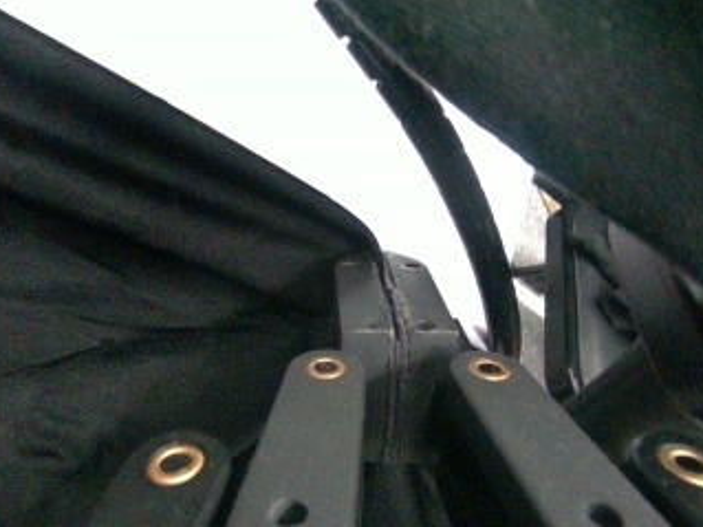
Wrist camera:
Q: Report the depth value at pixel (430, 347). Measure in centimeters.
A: 8.4
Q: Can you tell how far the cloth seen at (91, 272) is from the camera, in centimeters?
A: 10.9
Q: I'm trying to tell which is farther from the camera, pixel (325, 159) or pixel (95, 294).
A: pixel (325, 159)
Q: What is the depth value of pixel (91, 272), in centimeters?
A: 10.9
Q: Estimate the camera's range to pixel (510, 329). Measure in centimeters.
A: 13.0
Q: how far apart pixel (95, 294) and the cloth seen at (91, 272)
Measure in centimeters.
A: 0.5
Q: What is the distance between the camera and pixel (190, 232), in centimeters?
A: 12.4
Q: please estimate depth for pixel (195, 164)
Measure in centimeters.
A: 12.2
